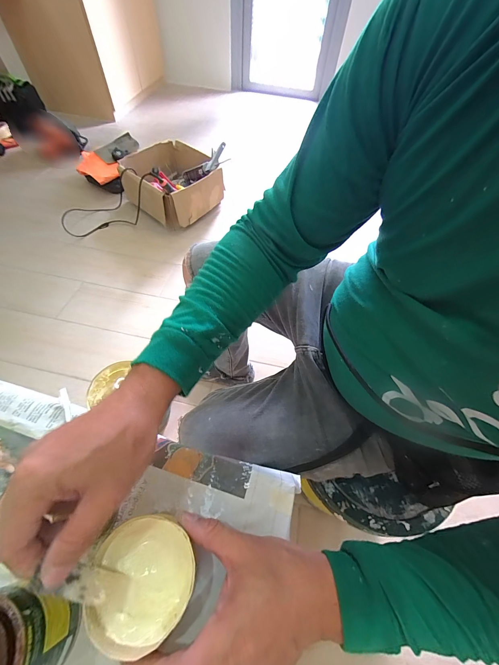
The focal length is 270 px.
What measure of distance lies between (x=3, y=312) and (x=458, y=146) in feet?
4.210

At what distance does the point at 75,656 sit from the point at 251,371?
695 millimetres

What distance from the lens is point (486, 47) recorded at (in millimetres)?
139

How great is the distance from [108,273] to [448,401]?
1.203m

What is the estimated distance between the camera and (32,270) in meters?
1.098

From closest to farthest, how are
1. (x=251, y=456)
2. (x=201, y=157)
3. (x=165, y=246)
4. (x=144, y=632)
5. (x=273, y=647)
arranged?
(x=273, y=647) → (x=144, y=632) → (x=251, y=456) → (x=165, y=246) → (x=201, y=157)

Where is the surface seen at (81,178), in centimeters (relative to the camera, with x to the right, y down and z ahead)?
(-89.0, -81.7, 142.1)

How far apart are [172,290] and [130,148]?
2.933ft

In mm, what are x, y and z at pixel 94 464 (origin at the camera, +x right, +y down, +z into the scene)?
(-108, 92, 187)

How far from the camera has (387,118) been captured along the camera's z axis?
0.189m

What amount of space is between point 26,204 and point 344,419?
1695mm

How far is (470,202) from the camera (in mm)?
174

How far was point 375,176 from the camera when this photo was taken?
0.224 m

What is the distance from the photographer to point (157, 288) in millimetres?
1109

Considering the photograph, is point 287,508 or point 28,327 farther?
point 28,327

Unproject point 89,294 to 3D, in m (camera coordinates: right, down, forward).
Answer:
(-0.633, -0.152, 1.061)

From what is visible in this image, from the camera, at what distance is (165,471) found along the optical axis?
0.290 metres

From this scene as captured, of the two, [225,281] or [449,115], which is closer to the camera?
[449,115]

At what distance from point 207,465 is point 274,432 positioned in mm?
157

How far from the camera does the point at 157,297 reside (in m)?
1.086

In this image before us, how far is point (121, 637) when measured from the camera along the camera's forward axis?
0.675ft

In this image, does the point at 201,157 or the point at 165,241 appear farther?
the point at 201,157

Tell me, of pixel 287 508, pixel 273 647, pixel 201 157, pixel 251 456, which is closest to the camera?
pixel 273 647
